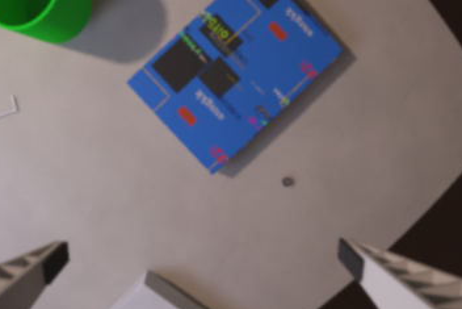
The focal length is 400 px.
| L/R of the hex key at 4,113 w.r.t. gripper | left |
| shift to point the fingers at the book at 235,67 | 3.2cm to the right; 8.3cm up |
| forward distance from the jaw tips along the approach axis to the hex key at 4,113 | 27.9cm |
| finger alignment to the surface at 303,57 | 10.1cm to the right; 9.4cm up |
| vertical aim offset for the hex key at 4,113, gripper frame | 3.6cm up |
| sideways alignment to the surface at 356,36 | 16.9cm to the right |
